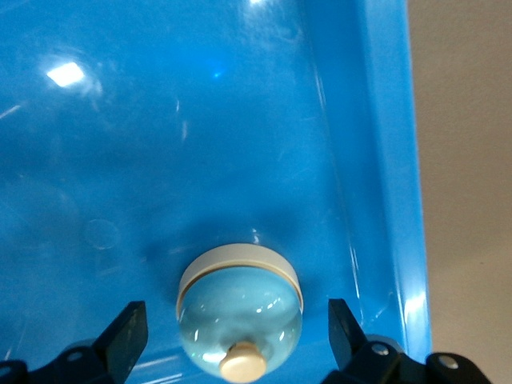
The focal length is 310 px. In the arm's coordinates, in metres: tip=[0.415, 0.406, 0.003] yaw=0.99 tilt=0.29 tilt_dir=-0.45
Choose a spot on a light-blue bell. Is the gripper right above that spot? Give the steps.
Light-blue bell: pixel (240, 316)
Spot straight below the gripper: (237, 305)
Error right in the picture ~ 0.003 m
Error up in the picture ~ 0.020 m, ignoring height (the point only appears below the landing spot because of the viewpoint)
Picture right, in the arm's axes = (cos(yaw), sin(yaw)) = (cos(0.99), sin(0.99)) = (0.549, 0.836)
Picture up, in the arm's axes = (-sin(yaw), cos(yaw)) = (-0.836, 0.549)
Move = error right * picture right + error up * picture up = 0.003 * (0.549, 0.836) + 0.020 * (-0.836, 0.549) = (-0.015, 0.013) m
Goal = tip + move = (0.415, 0.406) + (-0.015, 0.013) = (0.400, 0.419) m
Length of the move = sqrt((-0.015)**2 + 0.013**2) = 0.01985 m
Lined up (within 0.02 m)? 0.01985 < 0.02, so yes
